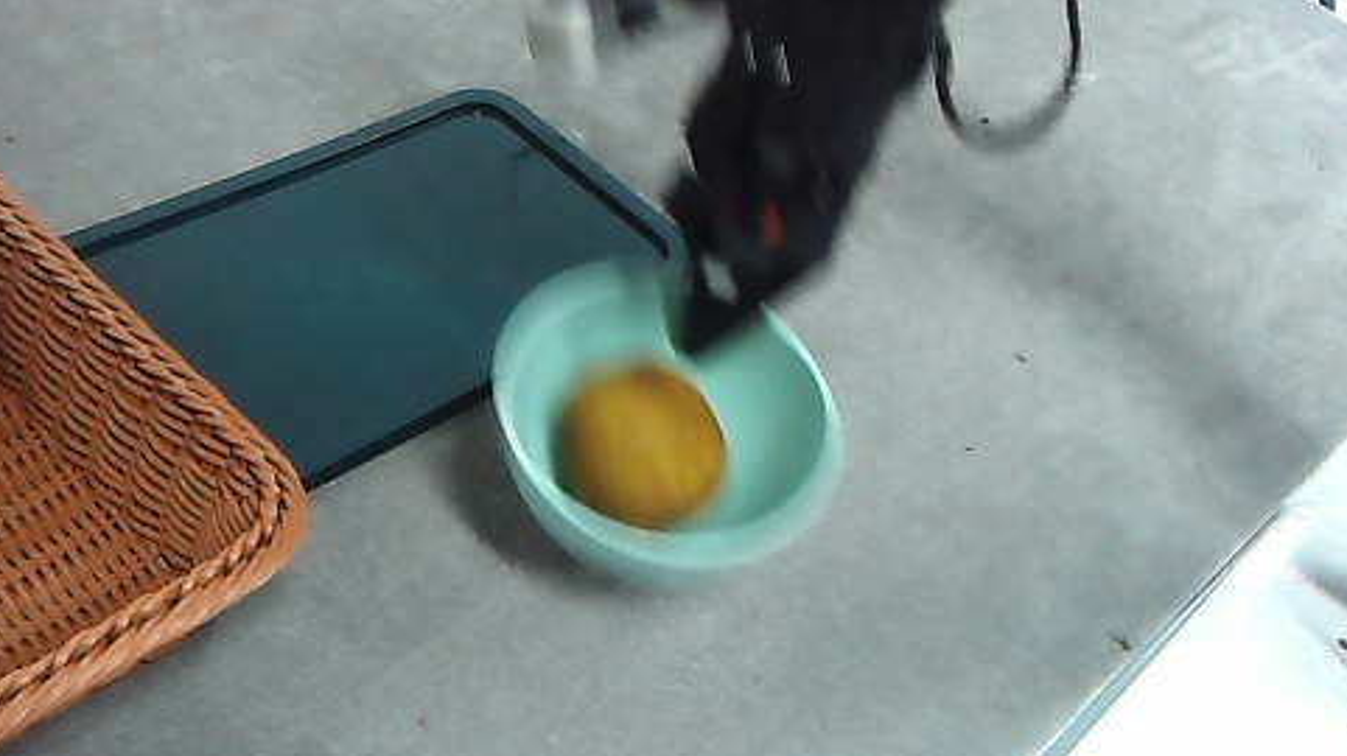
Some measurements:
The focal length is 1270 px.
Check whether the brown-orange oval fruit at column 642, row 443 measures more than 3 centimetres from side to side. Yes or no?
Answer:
yes
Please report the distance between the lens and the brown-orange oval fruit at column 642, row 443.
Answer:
45.7 centimetres
